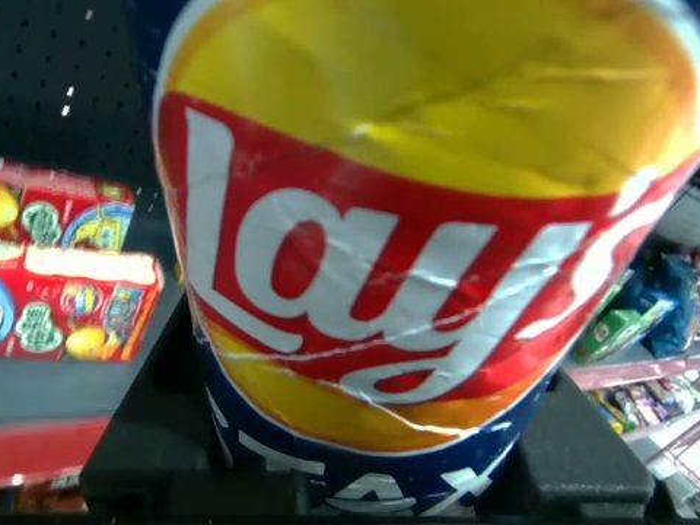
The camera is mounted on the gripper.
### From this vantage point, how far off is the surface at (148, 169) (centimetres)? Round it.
Approx. 63 centimetres

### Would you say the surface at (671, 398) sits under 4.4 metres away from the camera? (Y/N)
Y

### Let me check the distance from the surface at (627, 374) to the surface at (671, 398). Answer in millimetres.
Approx. 1251 millimetres

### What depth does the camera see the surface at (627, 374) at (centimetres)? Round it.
Approx. 110 centimetres

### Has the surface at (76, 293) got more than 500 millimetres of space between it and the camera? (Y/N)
N

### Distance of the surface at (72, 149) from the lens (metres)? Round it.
Approx. 0.55 metres

